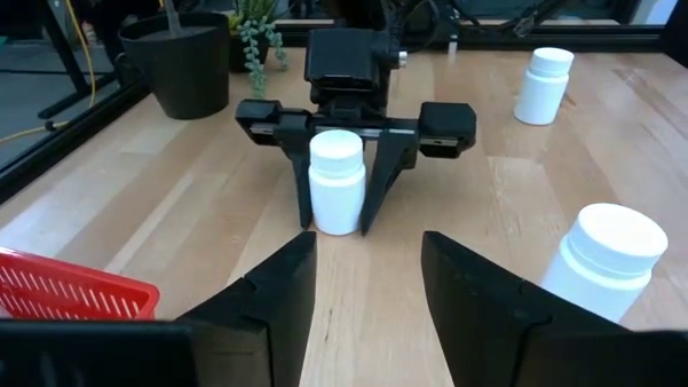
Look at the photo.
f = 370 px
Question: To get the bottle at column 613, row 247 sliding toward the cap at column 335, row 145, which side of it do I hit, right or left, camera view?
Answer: Right

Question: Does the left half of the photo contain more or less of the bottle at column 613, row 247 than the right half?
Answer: Less

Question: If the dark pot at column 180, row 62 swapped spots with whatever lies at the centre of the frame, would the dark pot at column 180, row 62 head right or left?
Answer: Right

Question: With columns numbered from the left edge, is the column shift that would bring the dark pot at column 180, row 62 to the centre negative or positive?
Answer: Positive

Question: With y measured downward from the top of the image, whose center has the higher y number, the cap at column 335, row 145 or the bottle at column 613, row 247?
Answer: The bottle

